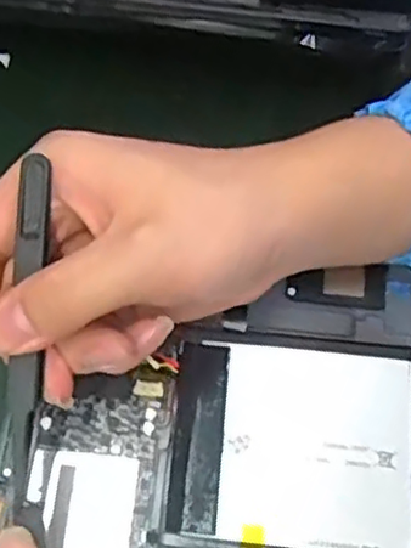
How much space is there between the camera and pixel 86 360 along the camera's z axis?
0.859 feet

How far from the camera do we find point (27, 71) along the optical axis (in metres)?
0.395

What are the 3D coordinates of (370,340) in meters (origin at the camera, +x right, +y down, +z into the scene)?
(0.065, 0.026, 0.319)

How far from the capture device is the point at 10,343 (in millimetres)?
247

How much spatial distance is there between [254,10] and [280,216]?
0.124 meters

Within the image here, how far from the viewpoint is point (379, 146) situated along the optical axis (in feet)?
0.947

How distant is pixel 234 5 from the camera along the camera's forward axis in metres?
0.341

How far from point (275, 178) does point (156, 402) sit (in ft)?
0.331

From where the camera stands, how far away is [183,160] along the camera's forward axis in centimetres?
26.0

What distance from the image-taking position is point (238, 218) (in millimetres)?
251

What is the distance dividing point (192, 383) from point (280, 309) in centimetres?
4.7

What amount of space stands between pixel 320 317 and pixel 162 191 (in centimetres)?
10.7

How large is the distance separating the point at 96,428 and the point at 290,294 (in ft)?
0.307

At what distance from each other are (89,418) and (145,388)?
24 millimetres

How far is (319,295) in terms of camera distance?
32.7 centimetres

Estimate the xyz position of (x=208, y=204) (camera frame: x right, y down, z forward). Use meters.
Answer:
(0.001, -0.022, 0.248)

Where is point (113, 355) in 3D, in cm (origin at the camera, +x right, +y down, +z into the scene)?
(-3.0, 2.6, 25.8)

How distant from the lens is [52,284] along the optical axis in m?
0.239
